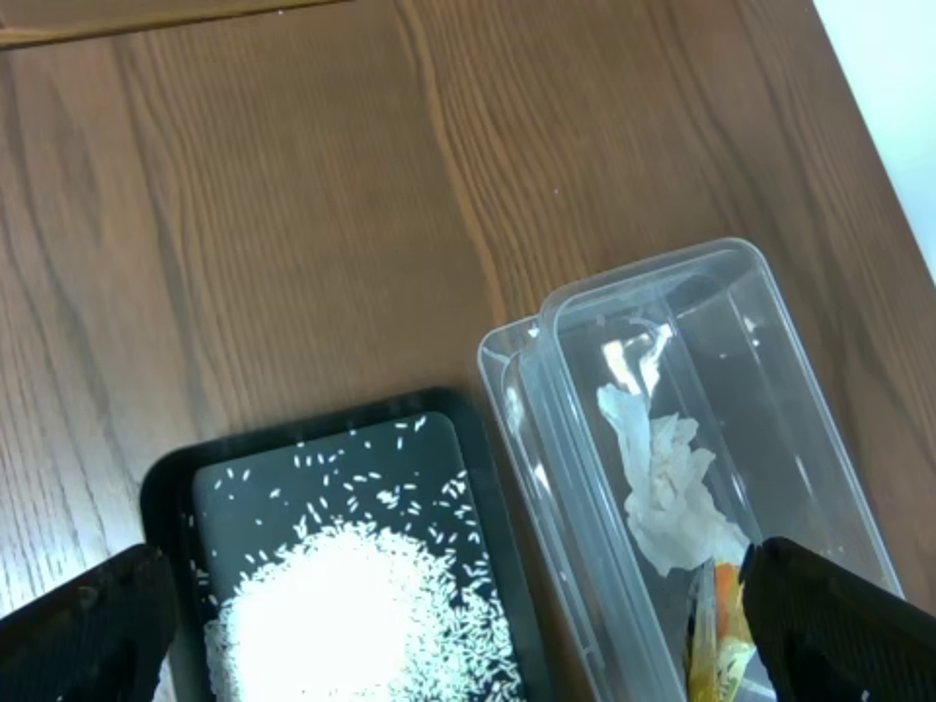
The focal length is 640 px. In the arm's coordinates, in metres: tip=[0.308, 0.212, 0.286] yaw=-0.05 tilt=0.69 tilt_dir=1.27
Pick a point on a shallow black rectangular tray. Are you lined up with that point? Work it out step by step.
Shallow black rectangular tray: at (166, 504)
Going straight down, the gripper lands at: (348, 509)
Gap right in the image ~ -0.102 m
Gap up in the image ~ 0.002 m
Image right, in the arm's axes = (cos(yaw), sin(yaw)) = (cos(-0.05), sin(-0.05)) = (0.999, -0.050)
Image up, in the arm's axes = (-sin(yaw), cos(yaw)) = (0.050, 0.999)
Move = gap right * image right + gap up * image up = -0.102 * (0.999, -0.050) + 0.002 * (0.050, 0.999) = (-0.102, 0.007) m
New position = tip + move = (0.308, 0.212) + (-0.102, 0.007) = (0.206, 0.219) m
Distance to move = sqrt((-0.102)**2 + 0.007**2) = 0.102 m
Lined up (within 0.02 m)? 0.102 >= 0.02, so no
